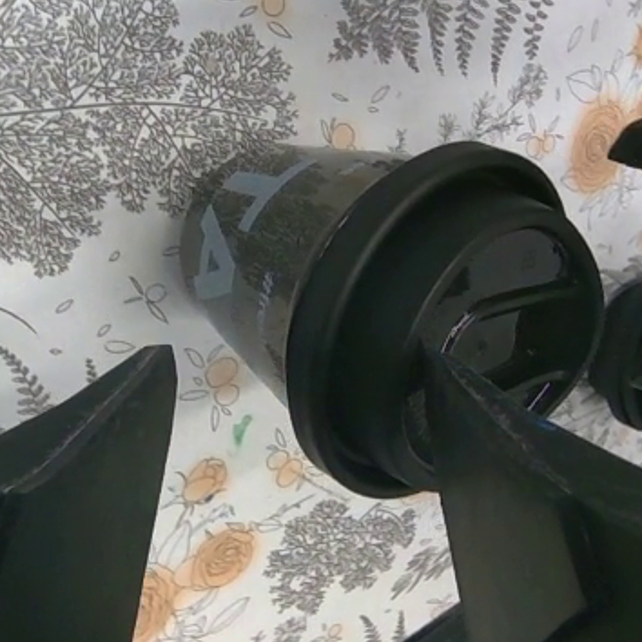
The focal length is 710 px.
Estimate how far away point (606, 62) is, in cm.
32.5
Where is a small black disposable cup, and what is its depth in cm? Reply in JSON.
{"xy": [330, 262], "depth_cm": 14.5}
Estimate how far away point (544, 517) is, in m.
0.075
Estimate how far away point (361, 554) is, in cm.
33.1
